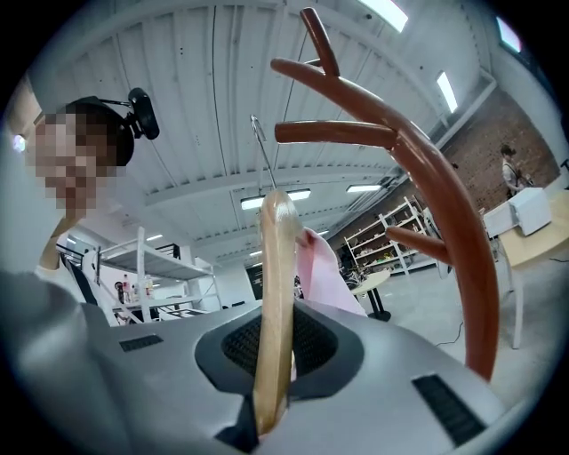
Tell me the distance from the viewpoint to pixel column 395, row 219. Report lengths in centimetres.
Pixel column 395, row 219 sits about 353 centimetres away.

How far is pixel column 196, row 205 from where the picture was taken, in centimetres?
Maybe 214 centimetres.

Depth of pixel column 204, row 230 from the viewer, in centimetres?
297 centimetres, roughly.

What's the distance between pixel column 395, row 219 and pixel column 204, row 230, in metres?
Around 5.41 metres.

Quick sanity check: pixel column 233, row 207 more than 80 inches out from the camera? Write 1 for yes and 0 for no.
1

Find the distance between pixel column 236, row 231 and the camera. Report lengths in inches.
It's 141 inches away.

